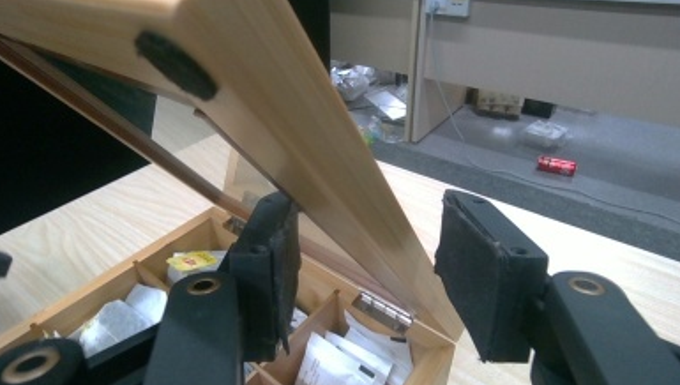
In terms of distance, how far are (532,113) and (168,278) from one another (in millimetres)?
2178

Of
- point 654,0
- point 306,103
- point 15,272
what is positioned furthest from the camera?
point 654,0

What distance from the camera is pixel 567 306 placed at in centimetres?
6.1

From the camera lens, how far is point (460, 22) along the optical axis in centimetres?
147.9

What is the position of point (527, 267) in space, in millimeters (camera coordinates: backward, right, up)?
(-71, 34, -14)

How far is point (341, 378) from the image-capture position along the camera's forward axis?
0.741 ft

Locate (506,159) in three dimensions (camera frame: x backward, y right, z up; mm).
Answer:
(-1716, 739, 145)

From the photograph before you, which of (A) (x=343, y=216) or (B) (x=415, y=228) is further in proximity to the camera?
(B) (x=415, y=228)

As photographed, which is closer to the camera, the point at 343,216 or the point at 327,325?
the point at 343,216

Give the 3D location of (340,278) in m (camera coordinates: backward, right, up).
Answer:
(-0.254, 0.000, -0.057)

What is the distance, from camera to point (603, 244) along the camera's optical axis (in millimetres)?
384

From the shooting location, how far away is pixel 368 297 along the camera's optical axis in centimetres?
25.0

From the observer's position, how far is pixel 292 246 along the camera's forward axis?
0.291 feet

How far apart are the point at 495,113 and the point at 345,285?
6.800 ft

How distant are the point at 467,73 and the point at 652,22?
1.935ft

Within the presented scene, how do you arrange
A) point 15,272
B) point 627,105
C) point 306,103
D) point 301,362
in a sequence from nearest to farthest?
1. point 306,103
2. point 301,362
3. point 15,272
4. point 627,105

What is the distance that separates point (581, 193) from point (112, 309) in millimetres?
1662

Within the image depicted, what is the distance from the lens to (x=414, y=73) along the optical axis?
5.478ft

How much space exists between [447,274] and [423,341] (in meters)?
0.14

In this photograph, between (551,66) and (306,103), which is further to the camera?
(551,66)

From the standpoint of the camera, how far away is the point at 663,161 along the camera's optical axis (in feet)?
5.46

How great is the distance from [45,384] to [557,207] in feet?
5.35

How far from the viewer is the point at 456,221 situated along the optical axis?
0.09m
